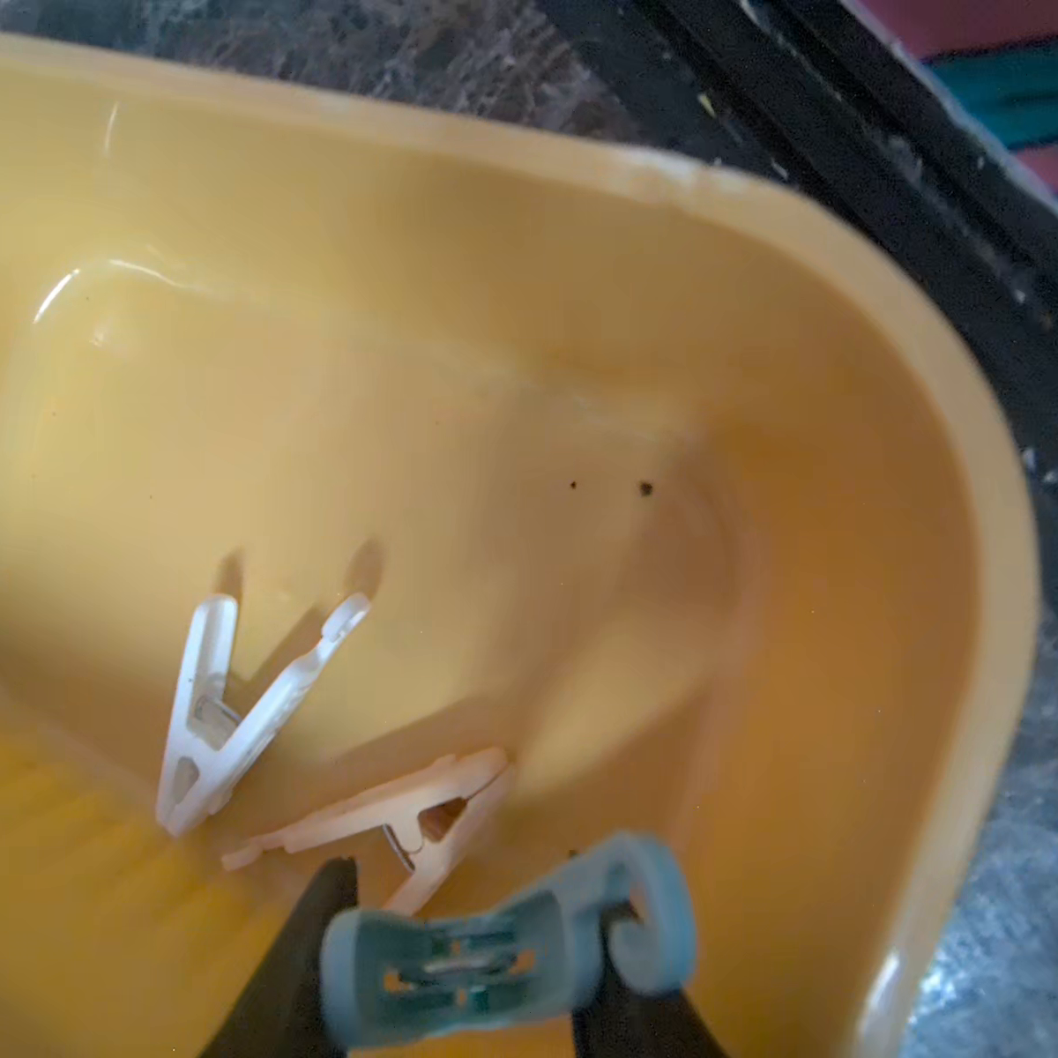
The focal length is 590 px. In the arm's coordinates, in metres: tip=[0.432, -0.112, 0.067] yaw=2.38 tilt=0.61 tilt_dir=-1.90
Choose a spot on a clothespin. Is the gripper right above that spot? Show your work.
Clothespin: at (434, 806)
Spot straight below the gripper: (456, 882)
Offset right in the image ≈ -0.019 m
Offset up in the image ≈ -0.004 m
Image right, in the arm's axes = (cos(yaw), sin(yaw)) = (cos(2.38), sin(2.38)) = (-0.724, 0.690)
Image up, in the arm's axes = (-sin(yaw), cos(yaw)) = (-0.690, -0.724)
Move = offset right × image right + offset up × image up = -0.019 × (-0.724, 0.690) + (-0.004) × (-0.690, -0.724) = (0.017, -0.010) m
New position = tip + move = (0.432, -0.112) + (0.017, -0.010) = (0.449, -0.122) m
Length of the move = √(0.017² + (-0.010)²) = 0.01972 m
Lined up (within 0.02 m)? 0.01972 < 0.02, so yes
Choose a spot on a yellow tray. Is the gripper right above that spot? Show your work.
Yellow tray: at (134, 336)
Spot straight below the gripper: (456, 882)
Offset right in the image ≈ -0.110 m
Offset up in the image ≈ 0.113 m
Image right, in the arm's axes = (cos(yaw), sin(yaw)) = (cos(2.38), sin(2.38)) = (-0.724, 0.690)
Image up, in the arm's axes = (-sin(yaw), cos(yaw)) = (-0.690, -0.724)
Move = offset right × image right + offset up × image up = -0.110 × (-0.724, 0.690) + 0.113 × (-0.690, -0.724) = (0.002, -0.158) m
New position = tip + move = (0.432, -0.112) + (0.002, -0.158) = (0.434, -0.270) m
Length of the move = √(0.002² + (-0.158)²) = 0.158 m
Lined up (within 0.02 m)? 0.158 ≥ 0.02, so no
